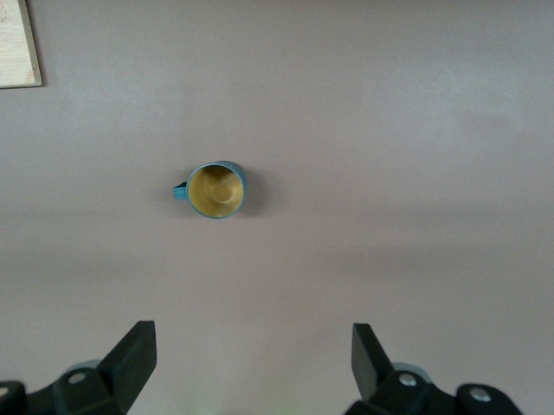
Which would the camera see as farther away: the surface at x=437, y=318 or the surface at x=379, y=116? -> The surface at x=437, y=318.
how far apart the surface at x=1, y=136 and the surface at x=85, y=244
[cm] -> 21.7 centimeters.
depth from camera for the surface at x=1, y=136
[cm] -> 54.1 centimeters.
